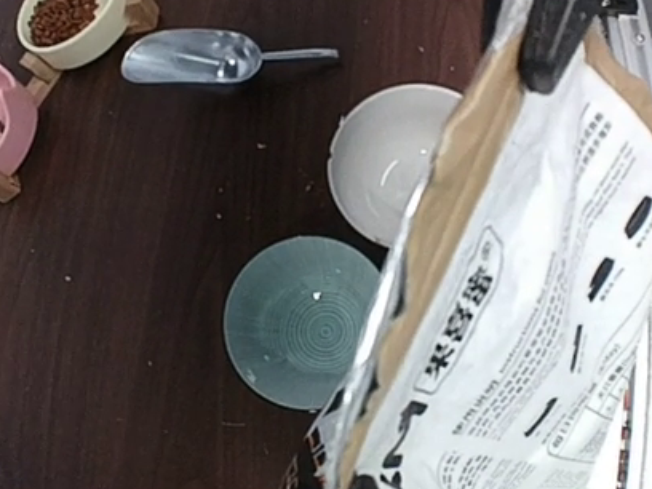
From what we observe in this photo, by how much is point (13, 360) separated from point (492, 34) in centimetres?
48.6

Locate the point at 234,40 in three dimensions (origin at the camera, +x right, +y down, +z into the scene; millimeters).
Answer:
(-77, -169, 422)

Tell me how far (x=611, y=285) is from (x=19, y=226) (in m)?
0.490

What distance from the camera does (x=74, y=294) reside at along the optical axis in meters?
0.431

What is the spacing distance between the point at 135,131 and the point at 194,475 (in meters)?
0.299

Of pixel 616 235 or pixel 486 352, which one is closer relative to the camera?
pixel 486 352

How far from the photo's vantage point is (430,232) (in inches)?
3.20

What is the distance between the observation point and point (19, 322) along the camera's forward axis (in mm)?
435

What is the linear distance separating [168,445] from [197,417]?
0.034 m

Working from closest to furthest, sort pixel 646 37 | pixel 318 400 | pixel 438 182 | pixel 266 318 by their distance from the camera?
pixel 438 182 → pixel 318 400 → pixel 266 318 → pixel 646 37

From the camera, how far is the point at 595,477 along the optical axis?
324 millimetres

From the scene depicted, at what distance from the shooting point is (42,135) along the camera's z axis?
18.98 inches

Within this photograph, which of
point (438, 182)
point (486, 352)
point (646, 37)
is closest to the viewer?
point (438, 182)

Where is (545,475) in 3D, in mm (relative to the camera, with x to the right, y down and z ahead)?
(87, 93, 190)

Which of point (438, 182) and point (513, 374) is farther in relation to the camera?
point (513, 374)

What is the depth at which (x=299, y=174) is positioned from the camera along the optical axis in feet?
1.377

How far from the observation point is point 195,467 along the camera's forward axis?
1.237ft

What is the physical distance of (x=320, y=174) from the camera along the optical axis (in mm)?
417

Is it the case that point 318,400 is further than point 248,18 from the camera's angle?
No

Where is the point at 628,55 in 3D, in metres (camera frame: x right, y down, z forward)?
(0.261, -0.161, 0.393)

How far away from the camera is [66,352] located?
0.420 metres

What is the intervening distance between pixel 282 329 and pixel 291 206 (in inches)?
3.93

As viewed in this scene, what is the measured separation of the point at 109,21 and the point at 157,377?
0.328 metres
